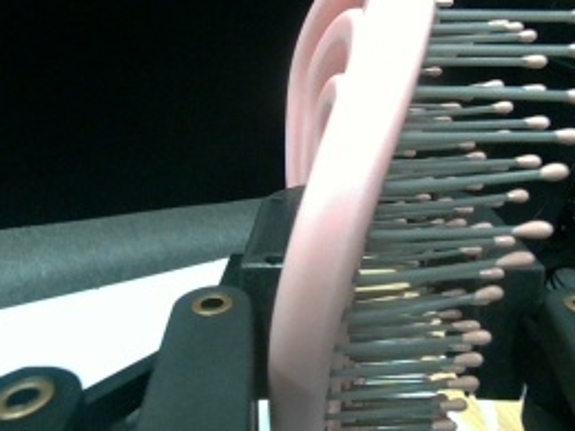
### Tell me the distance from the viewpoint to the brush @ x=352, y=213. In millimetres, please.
57 mm

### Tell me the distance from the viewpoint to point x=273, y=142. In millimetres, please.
1479 mm

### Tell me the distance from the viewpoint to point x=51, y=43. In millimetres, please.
1036 mm

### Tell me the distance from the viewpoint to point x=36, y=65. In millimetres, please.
1052 mm

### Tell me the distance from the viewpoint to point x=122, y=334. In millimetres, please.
456 mm

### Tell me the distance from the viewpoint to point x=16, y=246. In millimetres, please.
1315 mm

